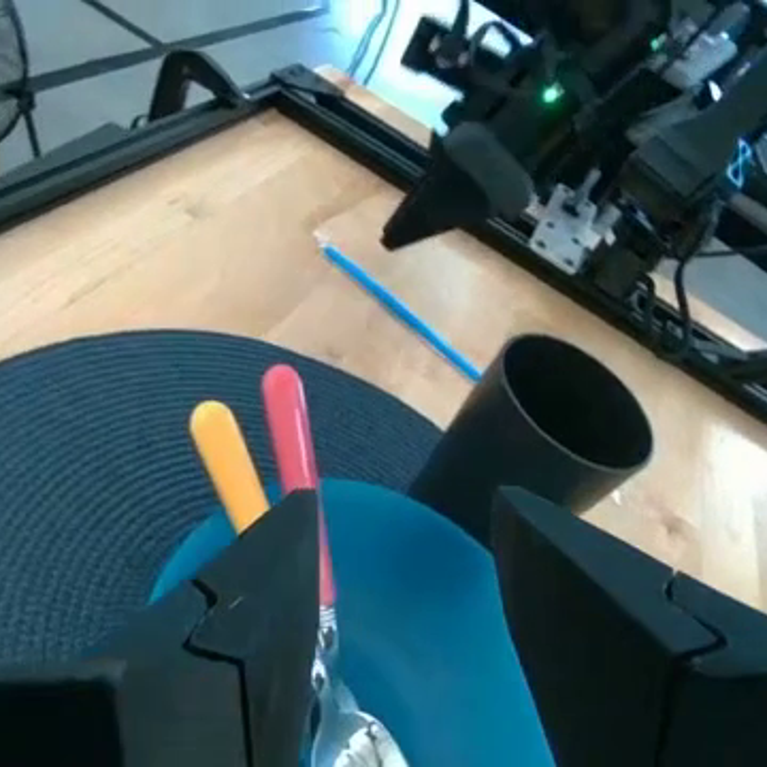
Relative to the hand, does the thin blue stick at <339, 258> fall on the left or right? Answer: Left for the thin blue stick at <339, 258>.
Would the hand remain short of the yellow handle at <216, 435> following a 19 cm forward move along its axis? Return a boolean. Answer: False
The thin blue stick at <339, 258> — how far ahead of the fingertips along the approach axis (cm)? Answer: About 44.3 cm along the axis.
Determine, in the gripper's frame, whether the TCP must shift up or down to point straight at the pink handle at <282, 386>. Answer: To aim directly at the pink handle at <282, 386>, the end effector must shift, in its own frame, down.
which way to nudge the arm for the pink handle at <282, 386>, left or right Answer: Going by the photo, left.
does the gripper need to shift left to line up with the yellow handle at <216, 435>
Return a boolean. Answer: True
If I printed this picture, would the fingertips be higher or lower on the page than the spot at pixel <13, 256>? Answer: The fingertips are lower in the picture.
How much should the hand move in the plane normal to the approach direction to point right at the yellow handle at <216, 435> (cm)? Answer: It's 5.5 cm left and 4.6 cm down in the gripper's frame.
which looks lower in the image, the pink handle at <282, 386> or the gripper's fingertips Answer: The gripper's fingertips are lower in the image.
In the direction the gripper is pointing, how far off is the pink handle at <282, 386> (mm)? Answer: 160 mm from the fingertips.
